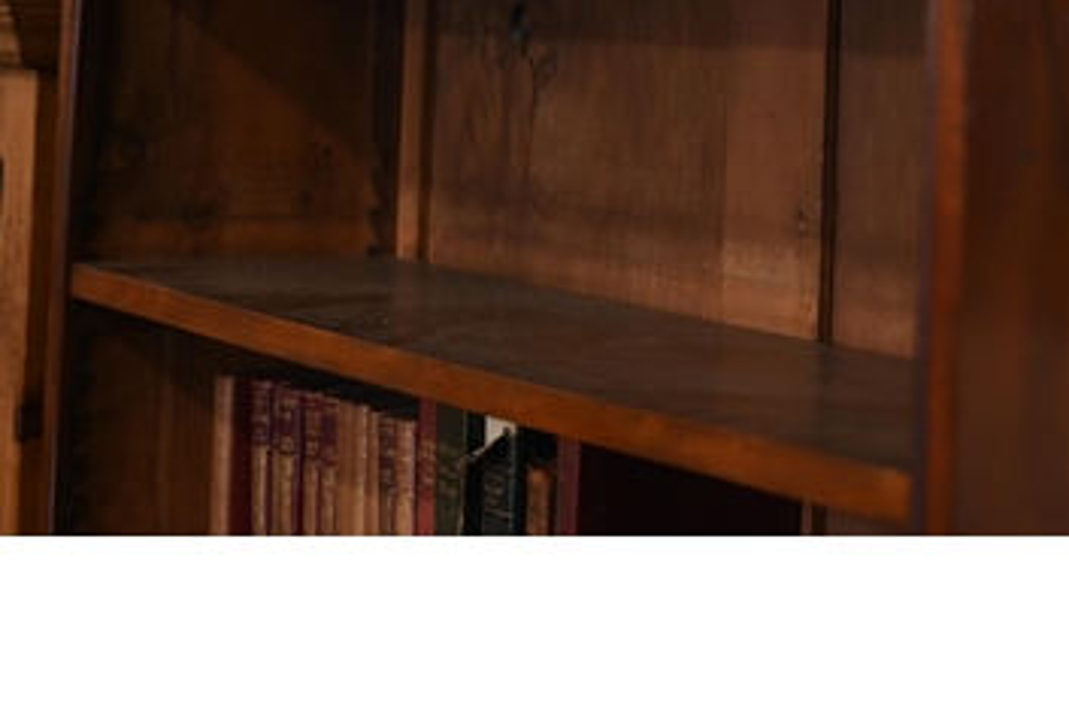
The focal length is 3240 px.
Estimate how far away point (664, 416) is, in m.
2.374
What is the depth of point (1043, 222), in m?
2.164
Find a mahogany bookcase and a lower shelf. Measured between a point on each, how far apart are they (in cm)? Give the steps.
Mahogany bookcase: at (804, 95), depth ≈ 274.7 cm
Lower shelf: at (561, 365), depth ≈ 255.9 cm
Difference across the image ≈ 28.2 cm
Depth difference = 274.7 - 255.9 = 18.8 cm
Straight-line distance = sqrt(difference across the image^2 + depth difference^2) = sqrt(28.2^2 + 18.8^2) = 33.9 cm
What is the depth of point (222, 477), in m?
3.126
